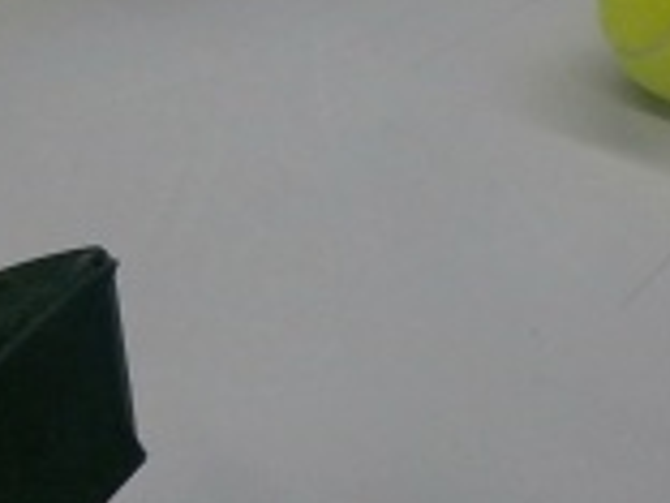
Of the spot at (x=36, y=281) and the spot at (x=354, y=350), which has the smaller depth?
the spot at (x=36, y=281)
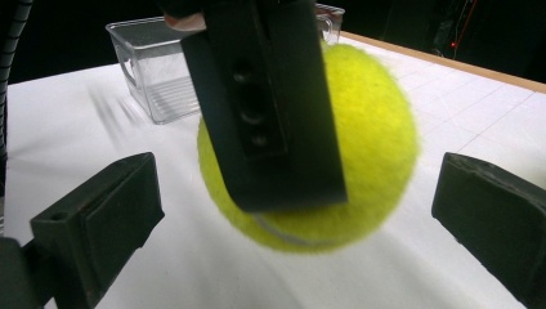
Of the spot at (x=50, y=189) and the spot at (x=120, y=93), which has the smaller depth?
the spot at (x=50, y=189)
